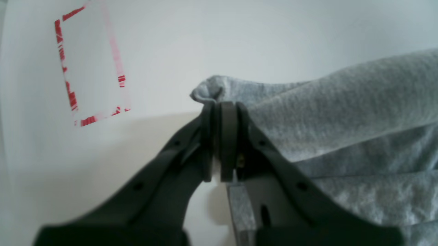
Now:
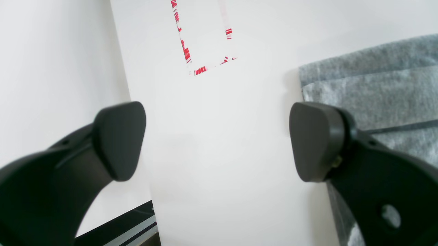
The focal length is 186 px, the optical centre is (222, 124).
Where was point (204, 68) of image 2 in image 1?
[92, 118]
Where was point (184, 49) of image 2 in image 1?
[70, 93]
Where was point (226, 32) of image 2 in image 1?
[119, 79]
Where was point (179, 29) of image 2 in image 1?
[64, 69]
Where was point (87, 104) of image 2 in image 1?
out of view
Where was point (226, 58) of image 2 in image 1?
[118, 108]
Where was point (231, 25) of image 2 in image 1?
[124, 72]
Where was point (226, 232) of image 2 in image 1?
out of view
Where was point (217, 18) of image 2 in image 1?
[109, 63]
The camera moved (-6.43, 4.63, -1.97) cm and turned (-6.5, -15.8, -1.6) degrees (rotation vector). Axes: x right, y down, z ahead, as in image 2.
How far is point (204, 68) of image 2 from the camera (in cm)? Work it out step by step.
Match in image 1: (92, 118)
Lens distortion: small
Corrected for the turn = (92, 118) rotated by (6.5, 15.8, 1.6) degrees = (157, 96)
Shift in x = 157 - 204 = -47 px
Pixels from centre = 157 - 222 = -65 px
Depth = (focal length × move right - pixels from centre × move ahead) / shift = (186 × (-6.43) - (-65) × (-1.97)) / (-47) = (-1195.98 - 128.05) / (-47) = -1324.03 / (-47) = 28.2 cm
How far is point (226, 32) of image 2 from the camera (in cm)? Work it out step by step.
Match in image 1: (119, 79)
Lens distortion: small
Corrected for the turn = (119, 79) rotated by (6.5, 15.8, 1.6) degrees = (178, 60)
Shift in x = 178 - 226 = -48 px
Pixels from centre = 178 - 222 = -44 px
Depth = (focal length × move right - pixels from centre × move ahead) / shift = (186 × (-6.43) - (-44) × (-1.97)) / (-48) = (-1195.98 - 86.68) / (-48) = -1282.66 / (-48) = 26.7 cm
